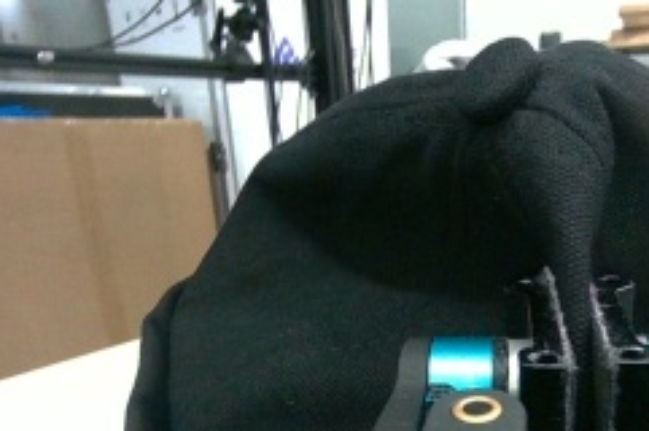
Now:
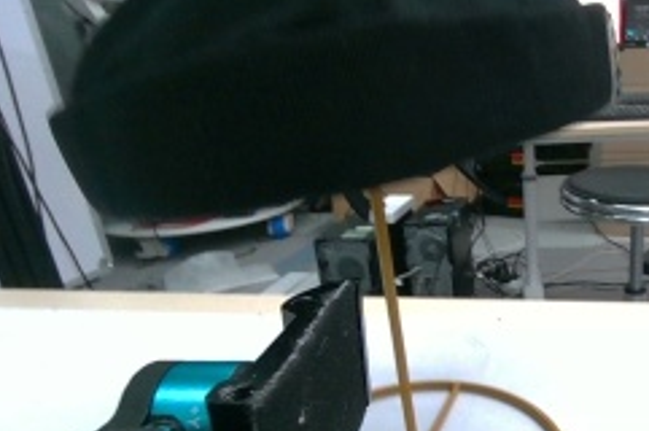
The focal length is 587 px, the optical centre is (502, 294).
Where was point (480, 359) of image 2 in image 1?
out of view
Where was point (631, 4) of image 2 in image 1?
out of view
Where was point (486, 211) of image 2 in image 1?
out of view
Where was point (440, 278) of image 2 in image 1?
out of view
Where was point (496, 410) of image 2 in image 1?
out of view
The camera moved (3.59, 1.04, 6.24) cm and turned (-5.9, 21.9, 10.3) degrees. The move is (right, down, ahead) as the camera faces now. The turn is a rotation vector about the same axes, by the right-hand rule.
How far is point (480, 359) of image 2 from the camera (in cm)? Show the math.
Same point in image 1: out of view, so can't triangulate
Estimated depth ≈ 40.2 cm
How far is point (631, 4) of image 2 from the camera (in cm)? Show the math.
Same point in image 1: out of view, so can't triangulate
Estimated depth ≈ 162.7 cm
